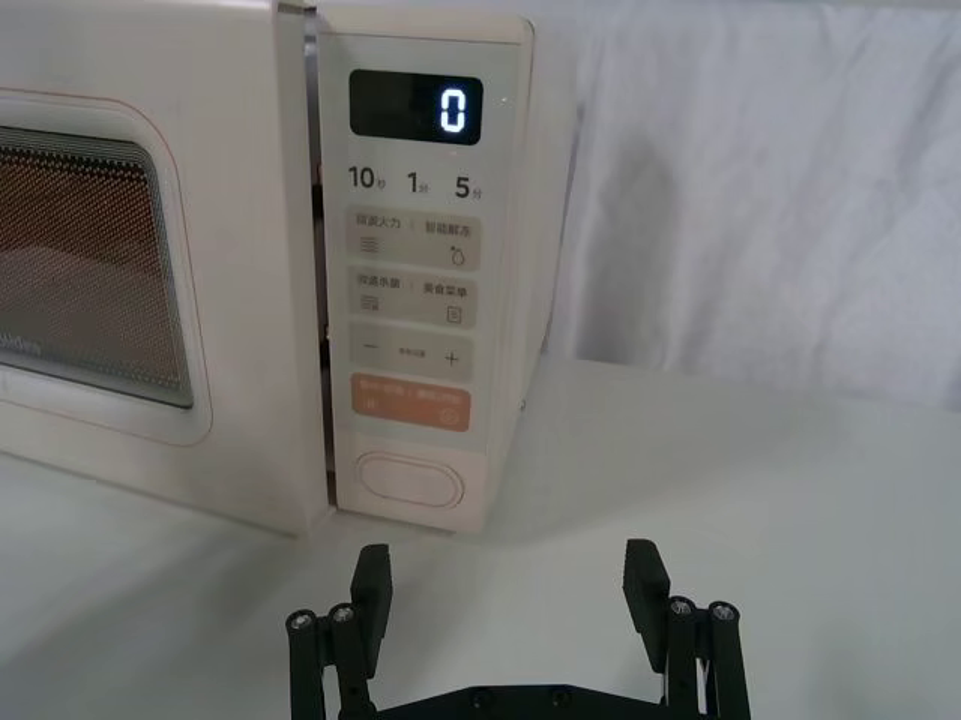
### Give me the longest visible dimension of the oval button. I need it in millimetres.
about 57 millimetres

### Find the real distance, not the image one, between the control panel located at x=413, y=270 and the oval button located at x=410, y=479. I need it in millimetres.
about 111 millimetres

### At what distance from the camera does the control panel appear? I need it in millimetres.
about 253 millimetres

